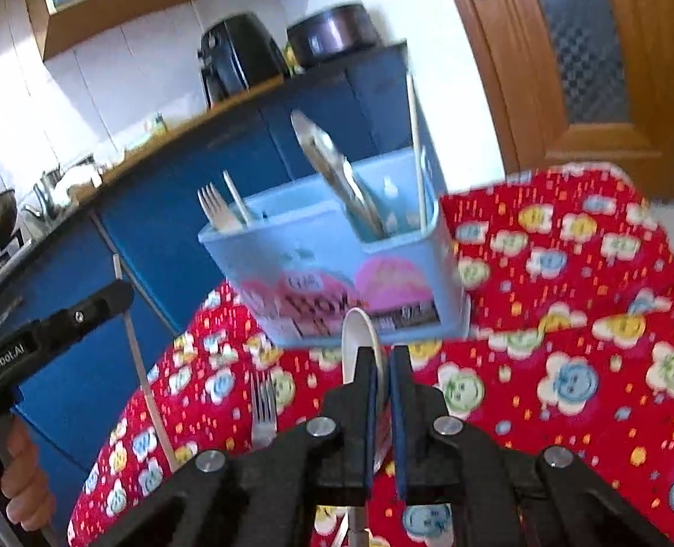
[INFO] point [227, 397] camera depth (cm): 31.3
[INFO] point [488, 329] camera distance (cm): 26.4
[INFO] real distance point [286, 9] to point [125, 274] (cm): 146.1
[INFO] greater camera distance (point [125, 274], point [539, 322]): point [125, 274]
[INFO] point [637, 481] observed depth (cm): 11.0
